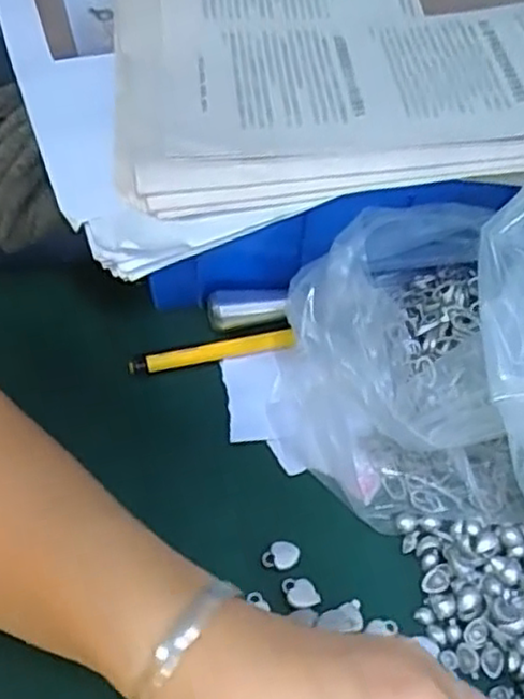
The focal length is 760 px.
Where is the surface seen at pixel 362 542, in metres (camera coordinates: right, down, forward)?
(0.046, 0.089, 0.338)

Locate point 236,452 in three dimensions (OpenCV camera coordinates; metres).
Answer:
(-0.012, 0.051, 0.371)

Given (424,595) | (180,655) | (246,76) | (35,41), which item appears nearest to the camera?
(180,655)

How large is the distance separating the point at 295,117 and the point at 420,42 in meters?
0.090

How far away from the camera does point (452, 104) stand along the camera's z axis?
350mm

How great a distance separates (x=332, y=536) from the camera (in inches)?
13.37

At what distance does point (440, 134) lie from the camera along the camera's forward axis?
1.113ft

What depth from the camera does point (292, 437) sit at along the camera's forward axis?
0.371 meters

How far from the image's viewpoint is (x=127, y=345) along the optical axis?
0.398 metres

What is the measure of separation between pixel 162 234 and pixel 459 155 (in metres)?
0.133

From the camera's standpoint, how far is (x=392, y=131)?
0.341 m

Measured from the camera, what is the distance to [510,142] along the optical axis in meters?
0.334

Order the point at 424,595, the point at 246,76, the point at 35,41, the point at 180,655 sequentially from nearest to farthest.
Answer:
the point at 180,655
the point at 424,595
the point at 246,76
the point at 35,41

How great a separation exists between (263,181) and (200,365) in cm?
11.0

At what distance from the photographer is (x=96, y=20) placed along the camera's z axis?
16.46 inches

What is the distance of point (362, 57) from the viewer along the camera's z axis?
1.251 ft

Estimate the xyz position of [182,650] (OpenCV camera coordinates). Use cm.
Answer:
(-2.4, 9.2, 22.5)

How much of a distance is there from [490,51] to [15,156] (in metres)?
0.232

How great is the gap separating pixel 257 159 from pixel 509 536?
0.200 m

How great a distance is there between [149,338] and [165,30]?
0.151 m

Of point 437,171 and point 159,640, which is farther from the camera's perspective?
point 437,171

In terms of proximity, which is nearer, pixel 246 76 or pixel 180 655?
pixel 180 655

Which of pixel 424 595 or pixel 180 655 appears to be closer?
pixel 180 655
